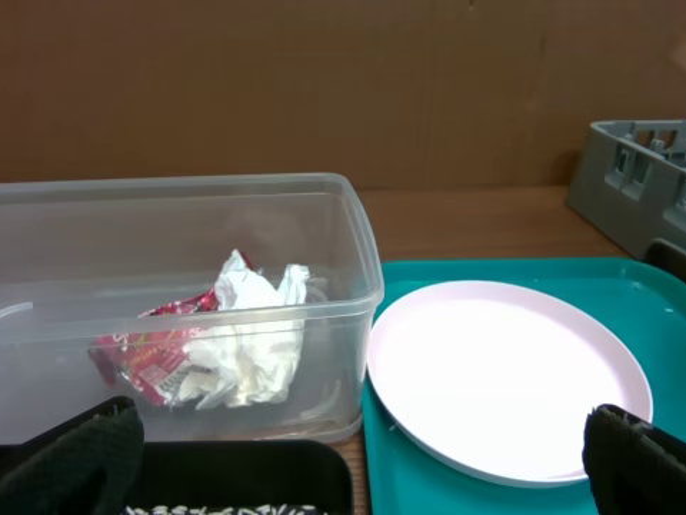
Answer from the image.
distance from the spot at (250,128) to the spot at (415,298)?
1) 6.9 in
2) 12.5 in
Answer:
2
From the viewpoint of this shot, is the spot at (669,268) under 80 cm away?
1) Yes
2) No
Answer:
1
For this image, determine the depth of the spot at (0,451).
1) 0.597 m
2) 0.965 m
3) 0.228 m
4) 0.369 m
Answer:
3
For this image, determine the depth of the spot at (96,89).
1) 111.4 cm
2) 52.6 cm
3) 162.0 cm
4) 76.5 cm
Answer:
2
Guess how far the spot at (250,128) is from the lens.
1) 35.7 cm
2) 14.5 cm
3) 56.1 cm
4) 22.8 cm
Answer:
3
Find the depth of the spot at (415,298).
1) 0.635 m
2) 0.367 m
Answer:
2
